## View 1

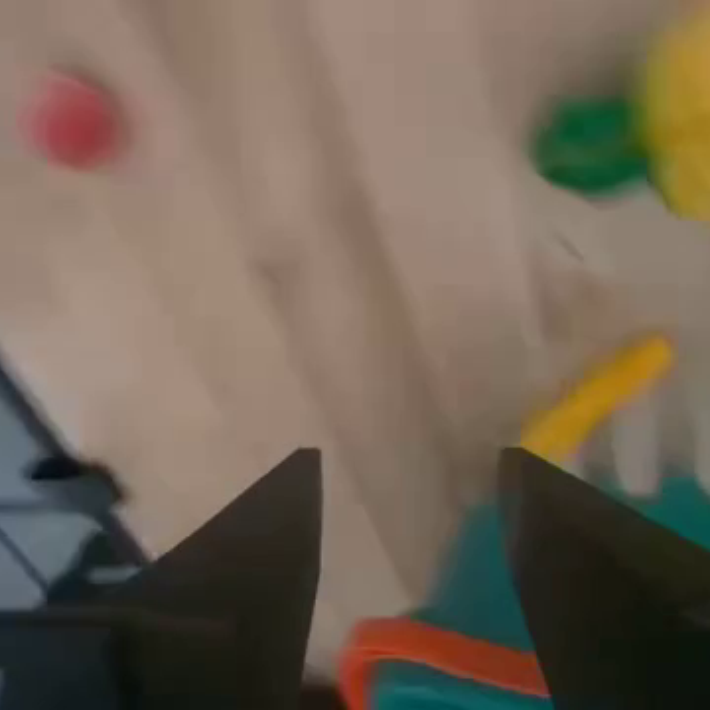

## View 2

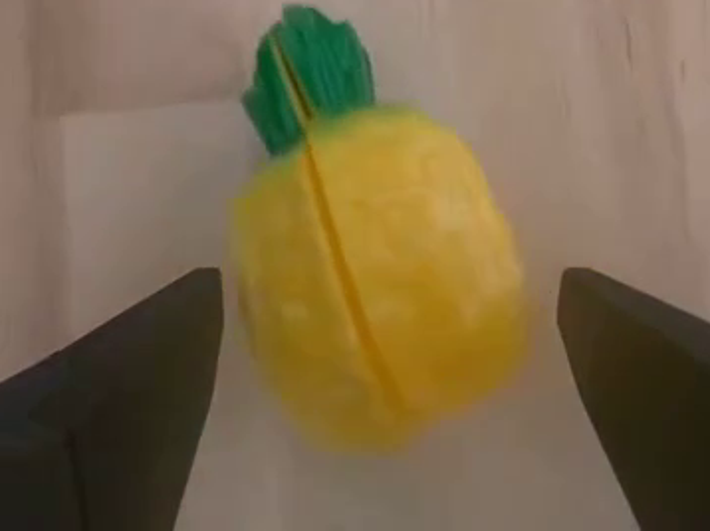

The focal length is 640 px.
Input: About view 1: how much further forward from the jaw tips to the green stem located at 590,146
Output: Approximately 5.2 cm.
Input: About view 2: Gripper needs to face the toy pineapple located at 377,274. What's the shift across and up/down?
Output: 0.5 cm to the left and 0.9 cm up, then it's aligned.
